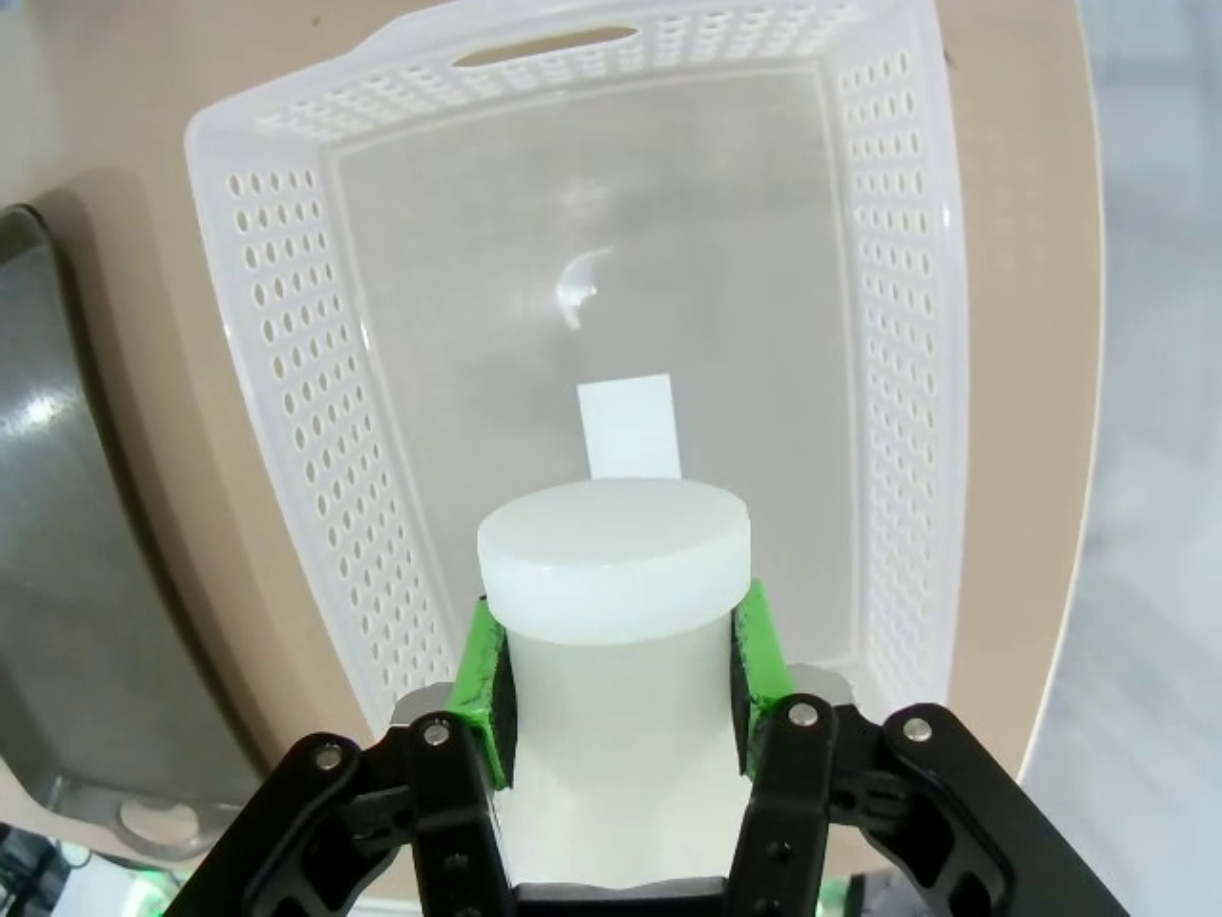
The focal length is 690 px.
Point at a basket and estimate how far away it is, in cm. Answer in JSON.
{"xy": [289, 383], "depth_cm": 20.4}
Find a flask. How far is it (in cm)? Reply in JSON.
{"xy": [611, 554], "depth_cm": 12.1}
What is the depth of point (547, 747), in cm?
12.9
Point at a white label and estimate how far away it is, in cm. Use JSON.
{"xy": [631, 426], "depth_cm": 26.8}
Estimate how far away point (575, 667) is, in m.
0.12
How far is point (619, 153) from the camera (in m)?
0.23
